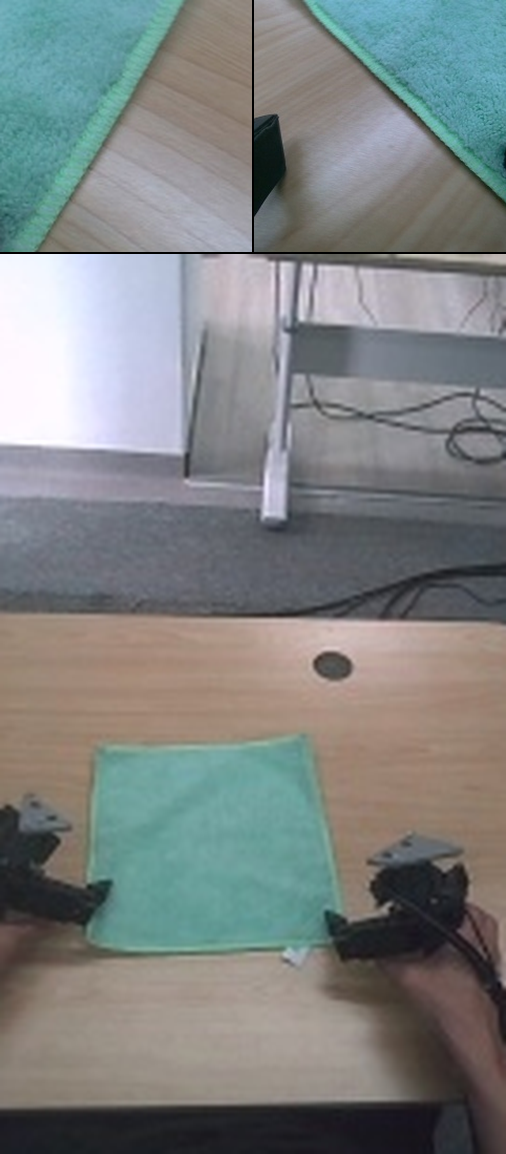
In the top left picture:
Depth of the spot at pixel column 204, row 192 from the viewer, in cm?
10.2 centimetres
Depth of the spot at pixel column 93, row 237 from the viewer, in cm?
9.7 centimetres
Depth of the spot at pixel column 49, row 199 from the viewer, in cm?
10.1 centimetres
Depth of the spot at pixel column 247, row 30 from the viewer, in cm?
12.8 centimetres
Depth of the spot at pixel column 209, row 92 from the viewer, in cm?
11.7 centimetres
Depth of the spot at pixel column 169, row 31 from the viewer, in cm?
12.7 centimetres
